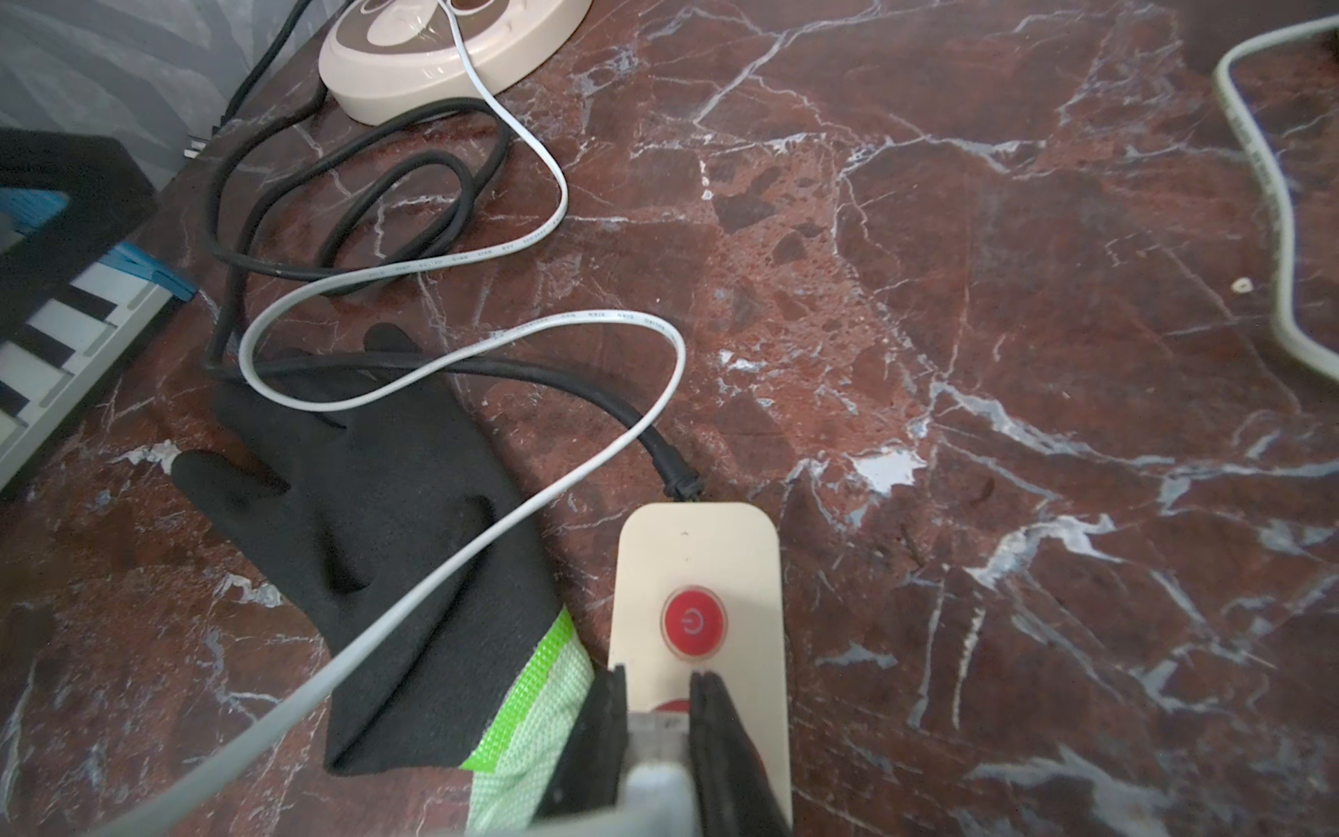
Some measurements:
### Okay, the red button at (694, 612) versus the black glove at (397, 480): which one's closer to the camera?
red button

